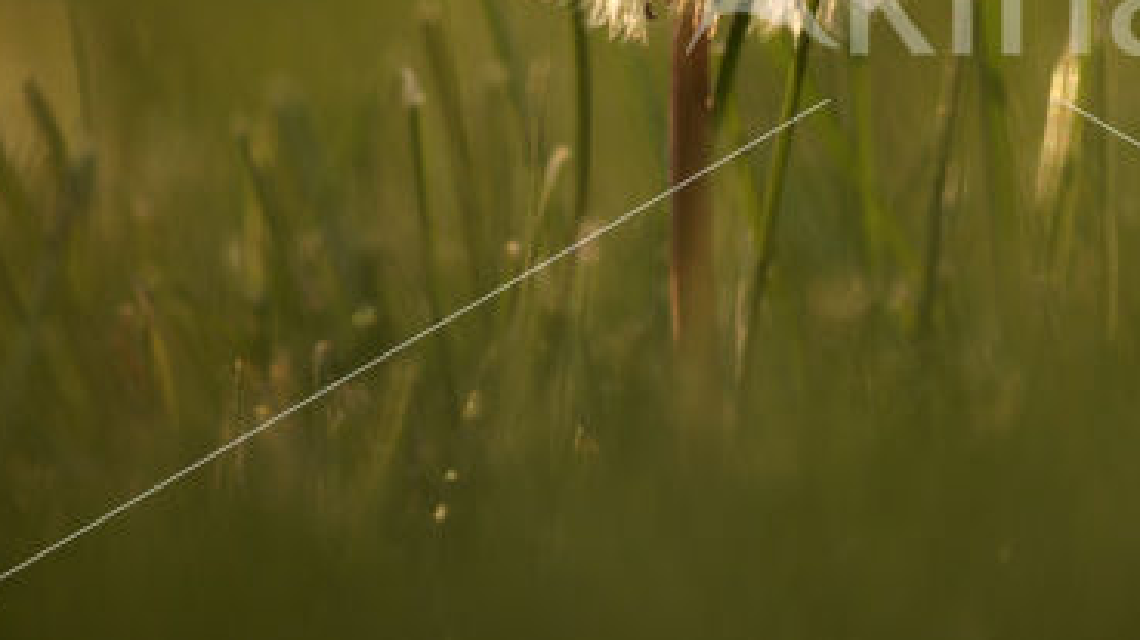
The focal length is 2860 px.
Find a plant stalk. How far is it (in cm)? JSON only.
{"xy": [690, 190], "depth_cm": 22.0}
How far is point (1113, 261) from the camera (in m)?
0.243
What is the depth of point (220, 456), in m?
0.216
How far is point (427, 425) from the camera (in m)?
0.221
